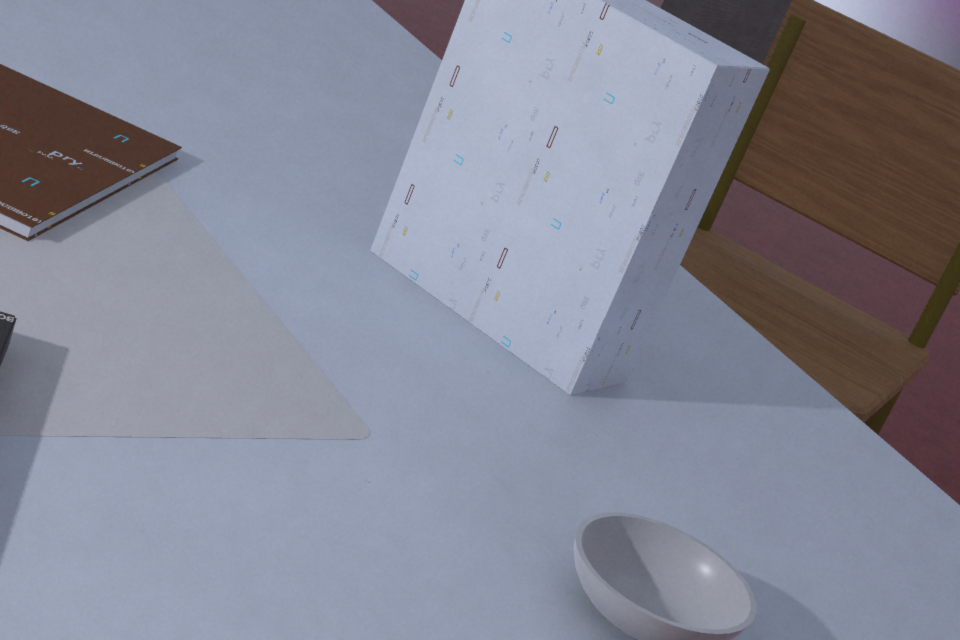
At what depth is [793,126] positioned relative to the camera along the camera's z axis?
254.9cm

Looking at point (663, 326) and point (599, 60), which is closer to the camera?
point (599, 60)

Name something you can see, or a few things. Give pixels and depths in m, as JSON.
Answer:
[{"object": "bowl", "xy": [660, 580], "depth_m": 0.802}]

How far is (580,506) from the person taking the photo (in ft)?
2.799

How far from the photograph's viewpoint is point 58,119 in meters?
1.031

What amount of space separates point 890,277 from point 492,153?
368.1 centimetres

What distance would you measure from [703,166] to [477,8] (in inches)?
6.53

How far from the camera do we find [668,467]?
93.3 cm

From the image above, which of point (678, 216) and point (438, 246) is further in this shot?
point (438, 246)

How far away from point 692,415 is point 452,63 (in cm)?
25.7

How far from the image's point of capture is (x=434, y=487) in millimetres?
815

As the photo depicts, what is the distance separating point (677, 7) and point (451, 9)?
215.1cm

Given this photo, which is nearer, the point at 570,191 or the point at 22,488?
the point at 22,488

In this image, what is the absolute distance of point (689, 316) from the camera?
1163 mm

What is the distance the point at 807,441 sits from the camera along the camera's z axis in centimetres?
104.1

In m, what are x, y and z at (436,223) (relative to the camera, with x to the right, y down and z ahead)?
(-0.027, -0.059, 1.018)

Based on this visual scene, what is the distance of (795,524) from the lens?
36.53 inches

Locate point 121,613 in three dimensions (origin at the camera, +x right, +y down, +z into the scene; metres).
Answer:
(-0.137, 0.112, 0.638)
